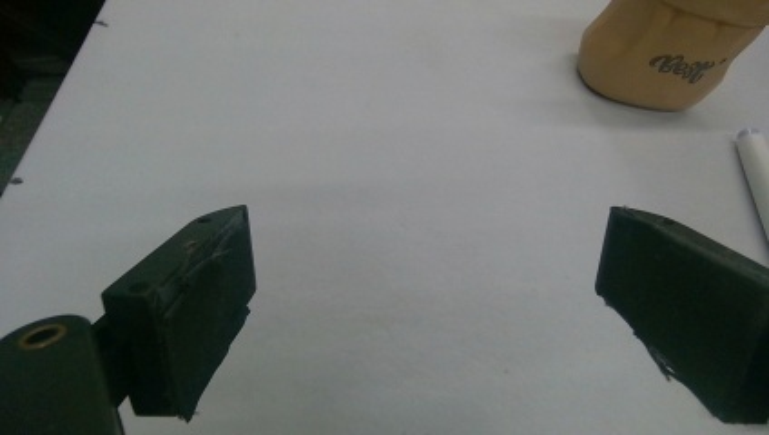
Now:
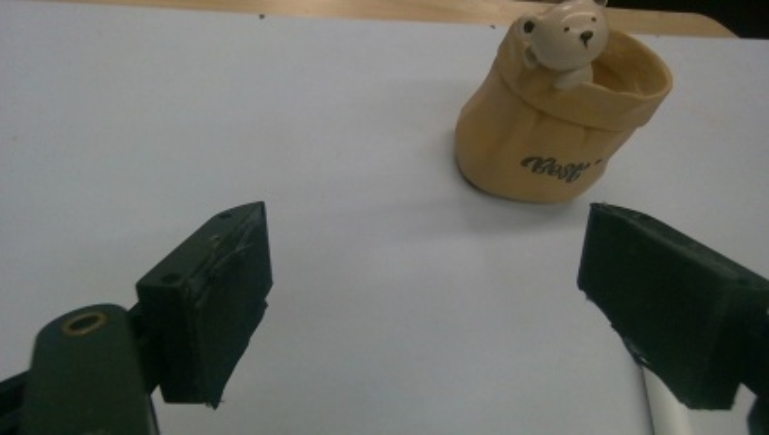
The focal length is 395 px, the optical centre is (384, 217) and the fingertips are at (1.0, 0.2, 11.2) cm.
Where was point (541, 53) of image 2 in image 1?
out of view
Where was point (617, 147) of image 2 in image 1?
[745, 46]
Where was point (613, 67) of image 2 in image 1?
out of view
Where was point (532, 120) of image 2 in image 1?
[667, 17]
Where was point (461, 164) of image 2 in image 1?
[584, 73]
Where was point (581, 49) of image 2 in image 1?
out of view
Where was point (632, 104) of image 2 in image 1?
out of view
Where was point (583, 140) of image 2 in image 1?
[713, 37]
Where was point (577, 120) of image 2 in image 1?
[712, 15]
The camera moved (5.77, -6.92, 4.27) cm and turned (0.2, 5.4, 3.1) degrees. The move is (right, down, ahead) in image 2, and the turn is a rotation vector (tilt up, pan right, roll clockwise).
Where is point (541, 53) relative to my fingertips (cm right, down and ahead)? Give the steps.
Match in image 1: out of view, so can't triangulate
Depth ≈ 15.7 cm
Right of the camera = (x − centre x) × depth / focal length = (541 − 384) × 15.7 / 395 = 6.2 cm
Down from the camera = (y − centre y) × depth / focal length = (53 − 217) × 15.7 / 395 = -6.5 cm
Offset = (right, down, depth) − fingertips = (6.2, -6.5, 15.7) − (1.0, 0.2, 11.2) = (5.2, -6.7, 4.5) cm
Is that point where the fingertips would close? no
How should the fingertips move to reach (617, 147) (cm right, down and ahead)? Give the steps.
Match in image 1: (745, 46)
Lens distortion: small
With the camera's turn undone = (745, 46) rotated by (-0.2, -5.4, -3.1) degrees = (673, 43)
Disparity in y = 43 − 147 = -104 px
Pixels from centre = 43 − 217 = -174 px
Depth = (focal length × move down − pixels from centre × move ahead) / disparity = (395 × (-6.92) − (-174) × 4.27) / (-104) = (-2733.4 − (-742.98)) / (-104) = -1990.42 / (-104) = 19.1 cm
Right of the camera = (x − centre x) × depth / focal length = (617 − 384) × 19.1 / 395 = 11.3 cm
Down from the camera = (y − centre y) × depth / focal length = (147 − 217) × 19.1 / 395 = -3.4 cm
Offset = (right, down, depth) − fingertips = (11.3, -3.4, 19.1) − (1.0, 0.2, 11.2) = (10.3, -3.6, 7.9) cm
Is that point where the fingertips would close? no
